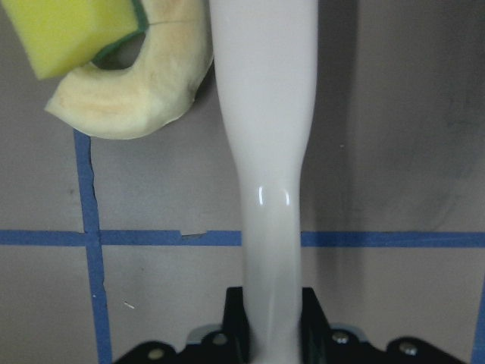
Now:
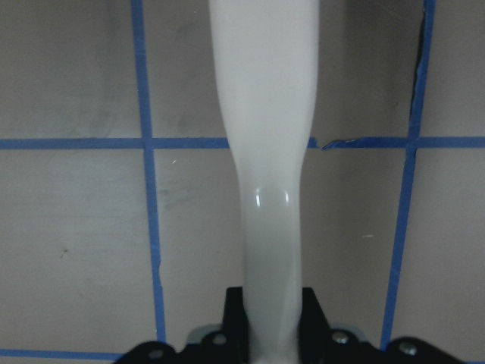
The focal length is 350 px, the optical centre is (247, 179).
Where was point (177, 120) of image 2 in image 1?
out of view
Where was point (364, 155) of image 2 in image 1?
out of view
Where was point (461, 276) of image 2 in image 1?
out of view
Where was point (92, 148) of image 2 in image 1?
[416, 244]
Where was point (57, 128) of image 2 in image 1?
[366, 214]
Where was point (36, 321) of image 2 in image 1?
out of view
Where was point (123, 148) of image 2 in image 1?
[465, 244]
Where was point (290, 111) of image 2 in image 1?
moved
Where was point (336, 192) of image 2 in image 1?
out of view
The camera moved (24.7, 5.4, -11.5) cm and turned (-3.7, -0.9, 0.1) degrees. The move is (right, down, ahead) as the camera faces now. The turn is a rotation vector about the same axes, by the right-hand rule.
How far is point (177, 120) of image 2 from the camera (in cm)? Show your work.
In image 1: out of view, so can't triangulate
Estimated depth ≈ 31.3 cm
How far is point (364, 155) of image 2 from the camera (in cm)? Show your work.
In image 1: out of view, so can't triangulate
Estimated depth ≈ 31.3 cm
